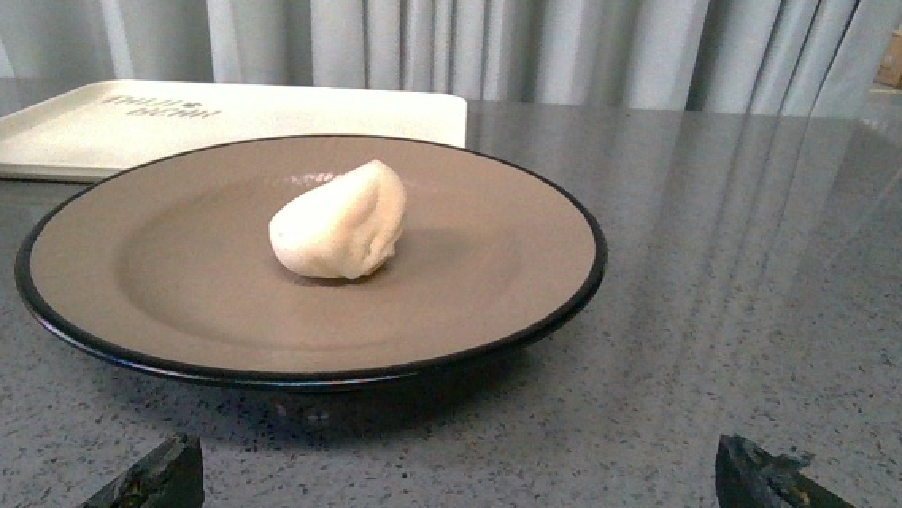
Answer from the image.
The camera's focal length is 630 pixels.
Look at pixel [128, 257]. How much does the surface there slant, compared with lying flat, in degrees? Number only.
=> 40
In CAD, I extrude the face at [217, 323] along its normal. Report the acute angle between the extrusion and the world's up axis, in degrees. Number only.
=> 10
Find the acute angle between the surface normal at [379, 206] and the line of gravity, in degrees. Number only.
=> 76
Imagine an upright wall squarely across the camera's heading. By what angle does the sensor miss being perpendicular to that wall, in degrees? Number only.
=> 65
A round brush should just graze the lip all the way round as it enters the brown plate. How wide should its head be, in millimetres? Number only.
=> 201
